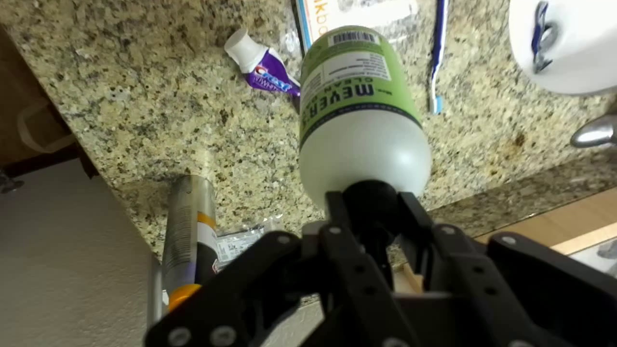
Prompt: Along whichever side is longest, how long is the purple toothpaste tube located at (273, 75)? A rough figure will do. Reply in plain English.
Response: around 0.07 metres

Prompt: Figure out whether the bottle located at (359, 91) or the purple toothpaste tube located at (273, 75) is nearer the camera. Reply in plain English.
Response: The bottle sits closer.

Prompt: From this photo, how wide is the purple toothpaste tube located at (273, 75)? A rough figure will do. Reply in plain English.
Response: About 0.04 metres.

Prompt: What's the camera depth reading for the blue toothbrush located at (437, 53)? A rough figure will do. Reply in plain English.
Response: Depth: 0.42 metres.

